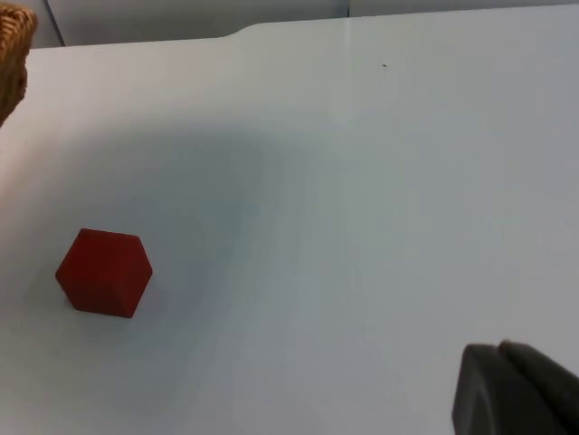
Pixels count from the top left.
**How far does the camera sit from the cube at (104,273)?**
Somewhere near 419 millimetres.

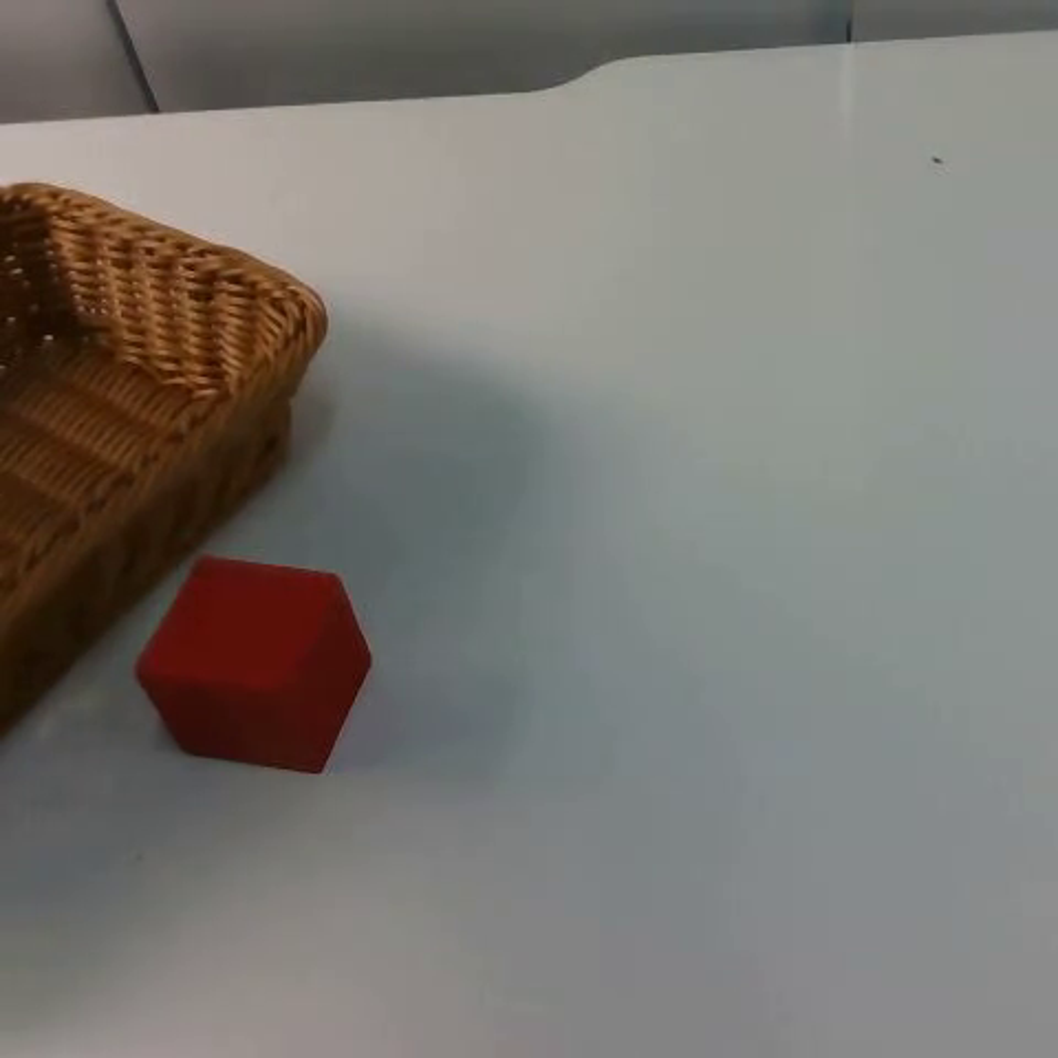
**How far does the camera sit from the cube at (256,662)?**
Somewhere near 420 millimetres.

